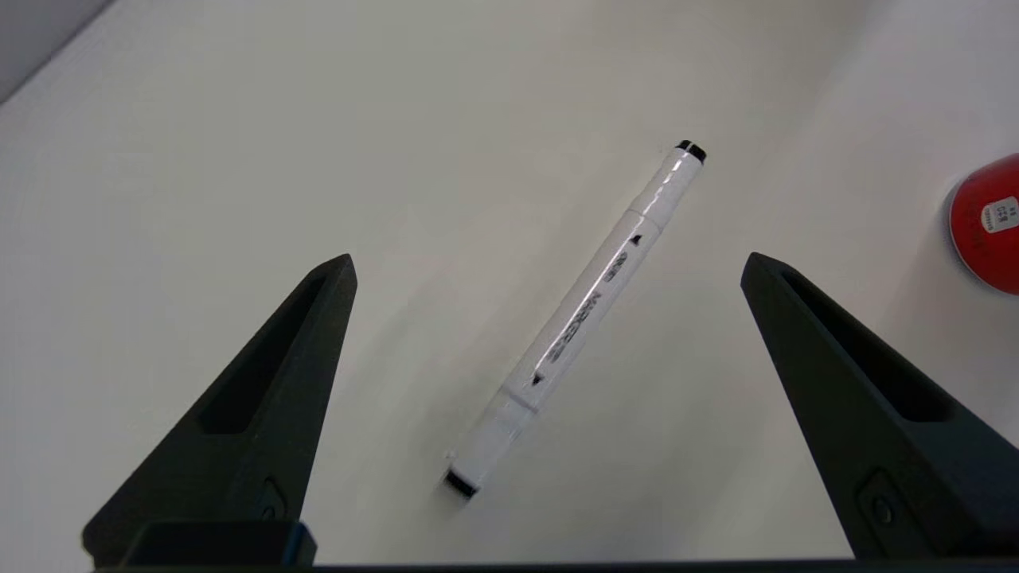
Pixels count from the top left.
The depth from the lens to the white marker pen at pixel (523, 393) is 7.1 inches.
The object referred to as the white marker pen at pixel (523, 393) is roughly 6.3 inches long.
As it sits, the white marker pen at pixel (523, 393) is 0.7 inches tall.
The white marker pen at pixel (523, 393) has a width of 0.6 inches.
